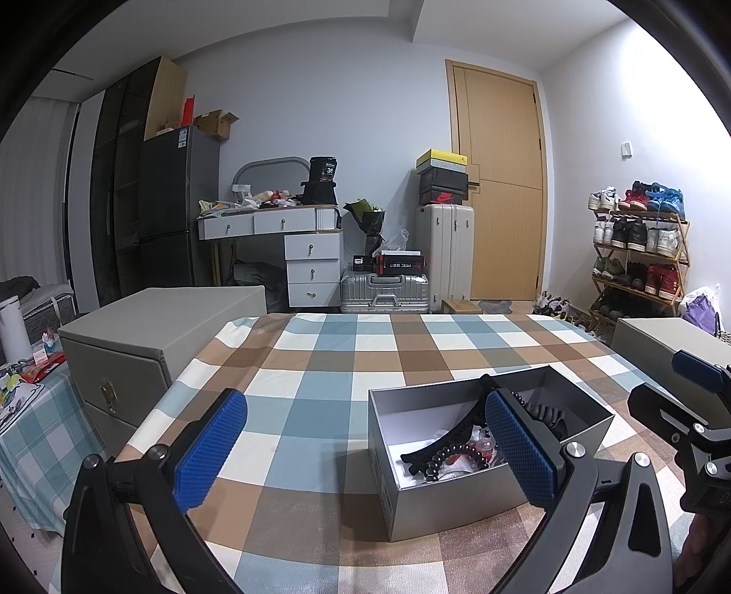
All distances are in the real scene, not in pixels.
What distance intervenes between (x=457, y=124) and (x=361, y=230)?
118.8cm

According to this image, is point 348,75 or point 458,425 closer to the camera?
point 458,425

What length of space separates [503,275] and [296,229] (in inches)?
66.81

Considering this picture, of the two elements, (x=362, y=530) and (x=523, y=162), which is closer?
(x=362, y=530)

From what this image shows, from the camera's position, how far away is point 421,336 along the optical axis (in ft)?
1.525

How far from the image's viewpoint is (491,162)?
187.7 centimetres

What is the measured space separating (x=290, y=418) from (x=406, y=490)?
0.175m

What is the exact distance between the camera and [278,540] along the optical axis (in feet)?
0.430

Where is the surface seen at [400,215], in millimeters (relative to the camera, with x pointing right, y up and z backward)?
(262, 727, -2015)

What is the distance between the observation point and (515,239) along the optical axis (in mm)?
2077

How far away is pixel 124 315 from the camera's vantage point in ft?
1.361

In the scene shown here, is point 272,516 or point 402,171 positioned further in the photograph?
point 402,171

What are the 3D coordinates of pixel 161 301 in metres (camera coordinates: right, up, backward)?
(-0.458, 0.025, -0.510)

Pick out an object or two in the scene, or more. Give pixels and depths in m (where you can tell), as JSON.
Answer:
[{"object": "table", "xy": [320, 360], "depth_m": 0.381}, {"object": "grey drawer chest", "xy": [137, 338], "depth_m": 0.320}, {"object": "dark bead bracelet", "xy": [452, 457]}, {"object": "open silver box", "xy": [462, 495], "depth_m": 0.126}]

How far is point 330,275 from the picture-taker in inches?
66.86

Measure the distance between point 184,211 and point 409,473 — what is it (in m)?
1.955

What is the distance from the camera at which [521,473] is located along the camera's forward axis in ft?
0.222

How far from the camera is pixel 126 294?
170.0 cm
